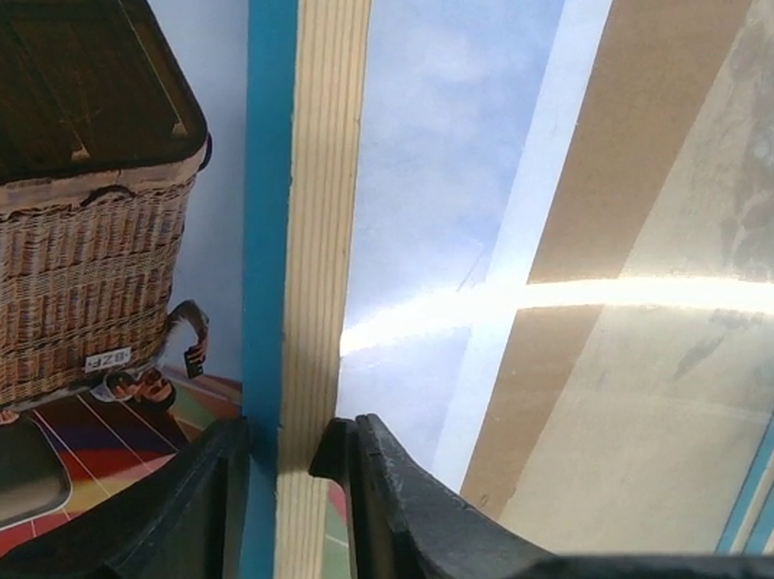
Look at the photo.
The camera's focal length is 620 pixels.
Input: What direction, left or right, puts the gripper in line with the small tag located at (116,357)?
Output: Left, as far as I can tell.
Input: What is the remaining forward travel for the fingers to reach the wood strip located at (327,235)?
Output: Still 0.022 meters.
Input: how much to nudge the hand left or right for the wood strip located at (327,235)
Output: Approximately 0.007 meters to the right.
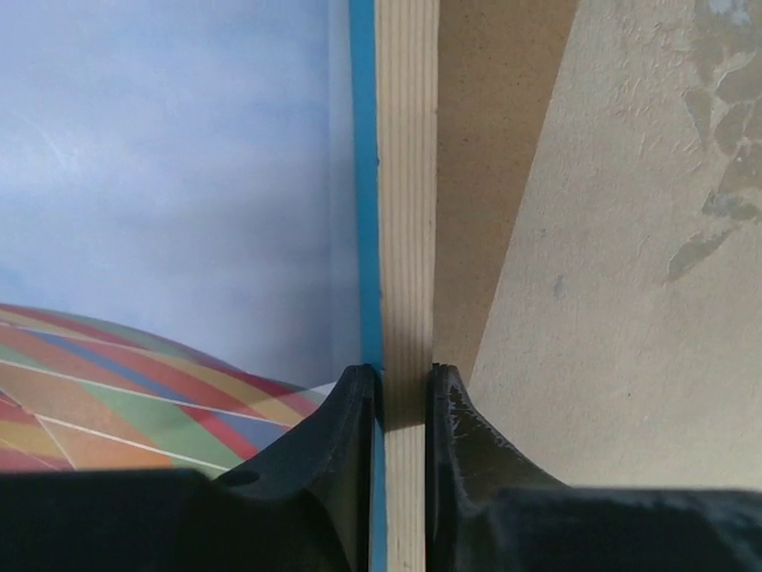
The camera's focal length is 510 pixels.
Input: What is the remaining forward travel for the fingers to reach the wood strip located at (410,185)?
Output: Still 0.023 meters.
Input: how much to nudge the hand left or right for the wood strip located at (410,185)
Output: Approximately 0.002 meters to the right.
